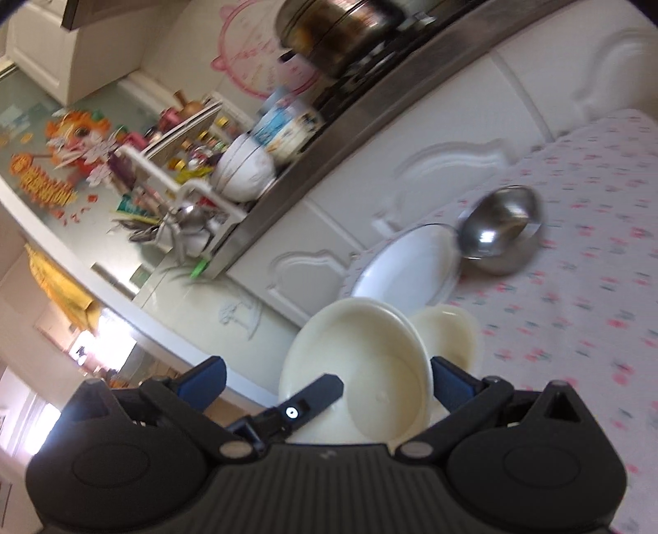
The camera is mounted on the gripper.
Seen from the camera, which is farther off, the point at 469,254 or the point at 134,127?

The point at 134,127

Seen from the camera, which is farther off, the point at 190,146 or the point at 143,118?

The point at 143,118

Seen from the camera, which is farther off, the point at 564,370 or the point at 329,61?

The point at 329,61

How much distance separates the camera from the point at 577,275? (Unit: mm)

187 mm

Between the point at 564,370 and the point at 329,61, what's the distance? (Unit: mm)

610 mm

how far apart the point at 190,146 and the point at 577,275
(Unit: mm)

776 mm

